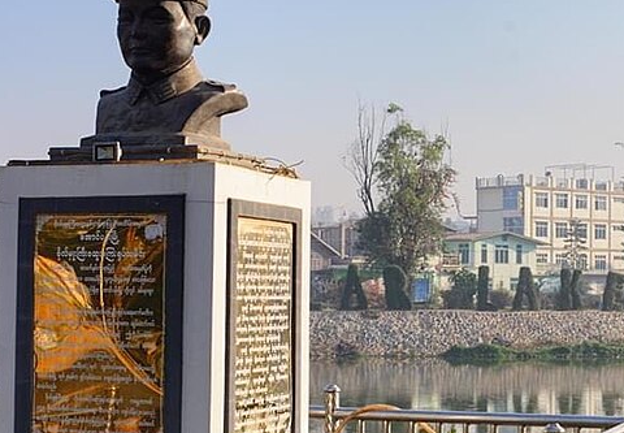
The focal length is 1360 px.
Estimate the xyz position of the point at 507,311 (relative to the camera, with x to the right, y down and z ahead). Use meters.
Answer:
(6.24, 3.03, 43.12)

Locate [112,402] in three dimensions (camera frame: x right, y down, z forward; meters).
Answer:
(-0.73, 0.68, 4.99)

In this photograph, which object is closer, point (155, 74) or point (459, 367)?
point (155, 74)

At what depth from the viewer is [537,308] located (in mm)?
44432

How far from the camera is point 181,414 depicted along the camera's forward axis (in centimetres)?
485

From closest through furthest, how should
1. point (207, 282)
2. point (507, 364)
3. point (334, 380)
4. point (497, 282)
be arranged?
point (207, 282) → point (334, 380) → point (507, 364) → point (497, 282)

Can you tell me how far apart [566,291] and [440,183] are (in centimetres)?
554

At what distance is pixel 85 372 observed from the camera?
5038mm

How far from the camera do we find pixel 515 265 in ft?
192

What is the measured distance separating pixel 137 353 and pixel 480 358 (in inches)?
1369

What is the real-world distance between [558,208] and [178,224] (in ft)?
211

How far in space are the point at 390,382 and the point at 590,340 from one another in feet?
38.2

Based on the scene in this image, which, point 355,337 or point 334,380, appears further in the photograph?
point 355,337

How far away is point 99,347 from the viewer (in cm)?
501

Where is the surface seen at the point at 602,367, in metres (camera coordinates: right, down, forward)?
(8.17, 4.24, 37.81)

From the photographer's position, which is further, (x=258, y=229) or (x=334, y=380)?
(x=334, y=380)

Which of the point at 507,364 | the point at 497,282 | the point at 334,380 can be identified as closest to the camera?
the point at 334,380

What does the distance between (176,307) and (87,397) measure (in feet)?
1.65

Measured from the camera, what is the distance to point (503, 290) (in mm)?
46743

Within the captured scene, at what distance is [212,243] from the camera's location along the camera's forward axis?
4.84m

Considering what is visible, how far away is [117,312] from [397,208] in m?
39.5

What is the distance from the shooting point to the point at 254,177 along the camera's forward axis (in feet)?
16.8

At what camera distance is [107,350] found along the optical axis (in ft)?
16.4
